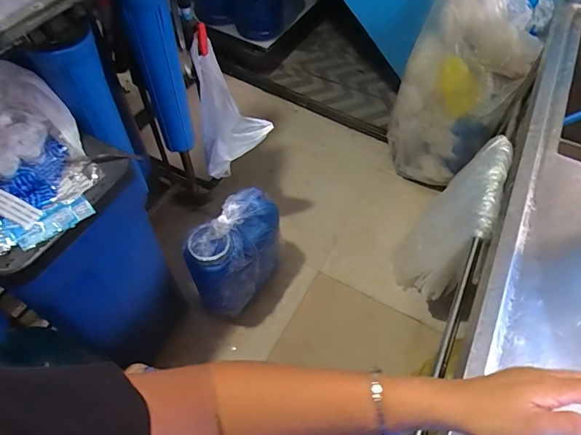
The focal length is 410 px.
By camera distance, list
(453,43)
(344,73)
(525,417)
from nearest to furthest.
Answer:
(525,417) → (453,43) → (344,73)

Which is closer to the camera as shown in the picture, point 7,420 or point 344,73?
point 7,420

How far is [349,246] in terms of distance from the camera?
1598mm

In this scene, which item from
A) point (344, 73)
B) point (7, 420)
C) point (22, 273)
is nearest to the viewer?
point (7, 420)

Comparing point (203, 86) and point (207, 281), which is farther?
point (203, 86)

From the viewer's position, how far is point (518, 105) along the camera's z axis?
52.54 inches

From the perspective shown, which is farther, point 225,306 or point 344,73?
point 344,73

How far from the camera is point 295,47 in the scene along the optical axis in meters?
2.586

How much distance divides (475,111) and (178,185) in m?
1.206

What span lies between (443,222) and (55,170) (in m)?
1.065

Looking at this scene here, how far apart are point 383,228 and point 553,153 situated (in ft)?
3.264

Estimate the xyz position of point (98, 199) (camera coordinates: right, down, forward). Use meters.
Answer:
(-0.383, -0.036, 0.816)

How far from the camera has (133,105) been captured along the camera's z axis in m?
2.636

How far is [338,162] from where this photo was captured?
1.988 metres

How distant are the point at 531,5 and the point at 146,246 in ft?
4.552

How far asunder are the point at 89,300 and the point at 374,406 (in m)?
0.765

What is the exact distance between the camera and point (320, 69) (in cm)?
244.5

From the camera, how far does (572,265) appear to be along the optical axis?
2.118 feet

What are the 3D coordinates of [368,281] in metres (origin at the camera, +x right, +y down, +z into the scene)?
(0.290, 0.241, 1.533)

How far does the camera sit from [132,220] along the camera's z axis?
3.130 ft

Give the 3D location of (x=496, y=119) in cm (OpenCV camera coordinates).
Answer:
(69.8, -33.2, 138.7)

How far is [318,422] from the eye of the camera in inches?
13.85

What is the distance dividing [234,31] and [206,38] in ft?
3.873
